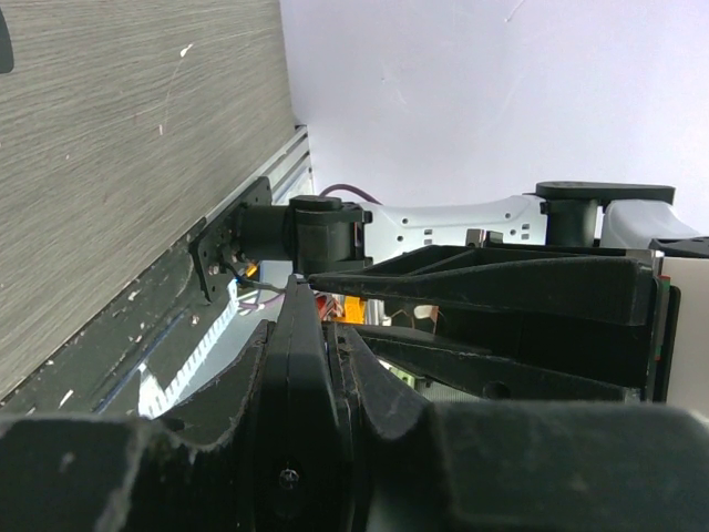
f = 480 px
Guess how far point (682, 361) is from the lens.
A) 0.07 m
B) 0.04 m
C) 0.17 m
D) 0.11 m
C)

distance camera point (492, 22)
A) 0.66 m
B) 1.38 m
A)

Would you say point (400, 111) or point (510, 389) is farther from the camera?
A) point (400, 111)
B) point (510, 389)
A)

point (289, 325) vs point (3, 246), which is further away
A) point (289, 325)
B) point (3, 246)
B)

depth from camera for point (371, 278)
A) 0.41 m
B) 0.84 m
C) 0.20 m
C)

